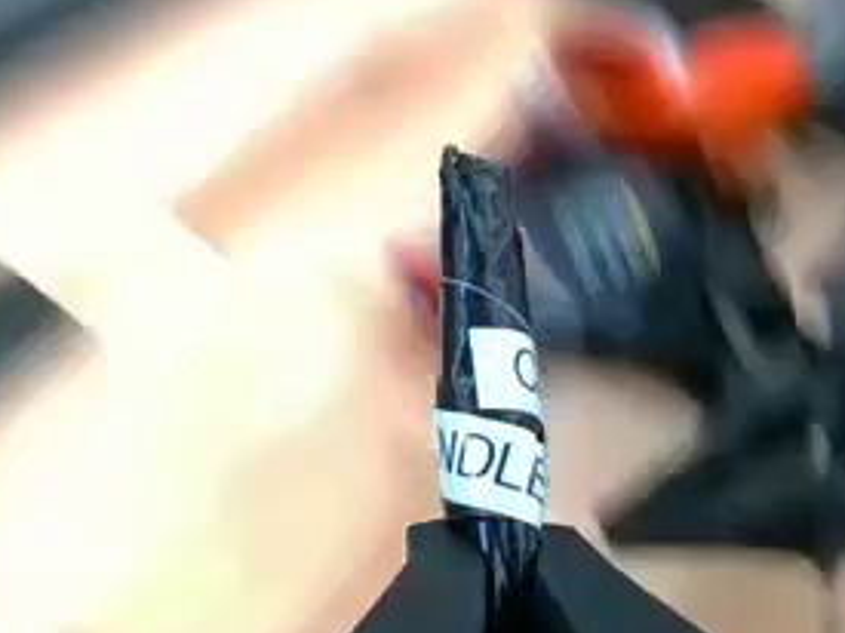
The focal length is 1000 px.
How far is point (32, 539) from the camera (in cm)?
40.8
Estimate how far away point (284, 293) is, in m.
0.50
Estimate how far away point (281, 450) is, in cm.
45.0
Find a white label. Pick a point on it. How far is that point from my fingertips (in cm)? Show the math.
Where the fingertips would meet: pixel (503, 571), depth ≈ 11.0 cm
White label: pixel (487, 450), depth ≈ 10.2 cm
Ahead = object depth - fingertip depth = 10.2 - 11.0 = -0.8 cm
Right of the fingertips ≈ -0.2 cm
Down from the fingertips ≈ -1.4 cm
Distance = sqrt(ahead^2 + right^2 + down^2) = sqrt((-0.8)^2 + (-0.2)^2 + (-1.4)^2) = 1.6 cm
